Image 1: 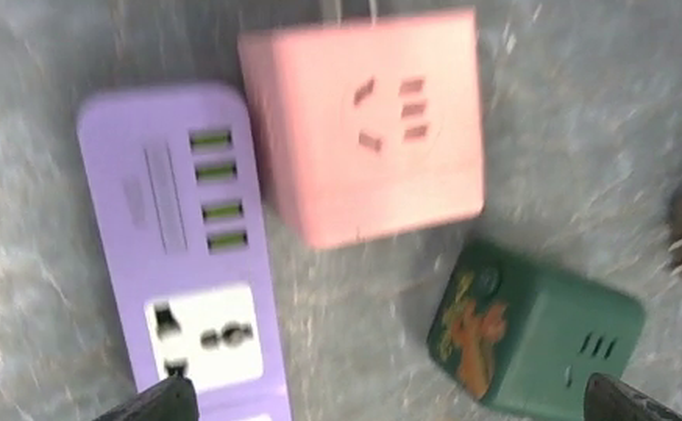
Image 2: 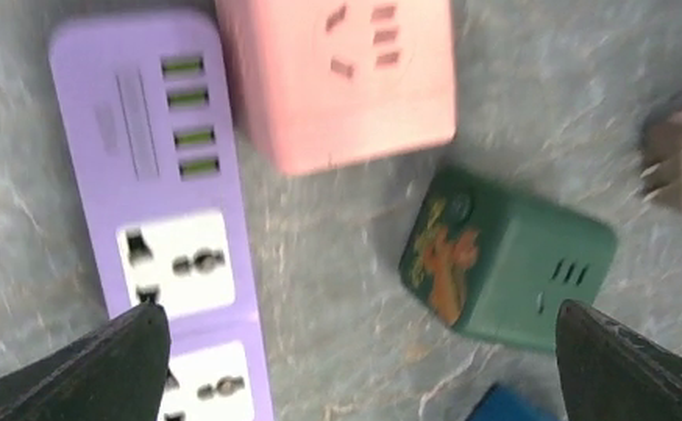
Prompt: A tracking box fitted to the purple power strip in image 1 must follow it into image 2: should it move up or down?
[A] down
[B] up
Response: B

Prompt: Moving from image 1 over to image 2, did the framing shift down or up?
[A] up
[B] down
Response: B

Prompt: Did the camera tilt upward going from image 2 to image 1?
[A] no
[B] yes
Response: B

